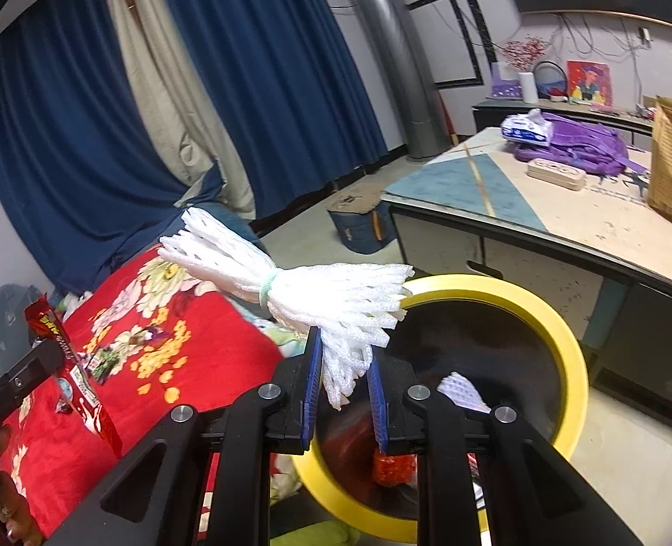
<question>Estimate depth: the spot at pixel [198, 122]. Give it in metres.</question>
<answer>1.38 meters.</answer>
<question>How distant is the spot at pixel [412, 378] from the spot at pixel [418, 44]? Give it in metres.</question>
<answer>2.38 meters.</answer>
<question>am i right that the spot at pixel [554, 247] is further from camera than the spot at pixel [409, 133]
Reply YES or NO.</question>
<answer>NO.</answer>
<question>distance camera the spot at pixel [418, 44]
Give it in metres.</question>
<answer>1.58 meters.</answer>
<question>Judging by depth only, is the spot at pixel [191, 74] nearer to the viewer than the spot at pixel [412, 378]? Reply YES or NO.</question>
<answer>NO.</answer>
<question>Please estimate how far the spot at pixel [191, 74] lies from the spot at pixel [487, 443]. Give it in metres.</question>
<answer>2.03 meters.</answer>
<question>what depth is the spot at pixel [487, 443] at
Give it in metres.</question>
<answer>0.06 meters.</answer>
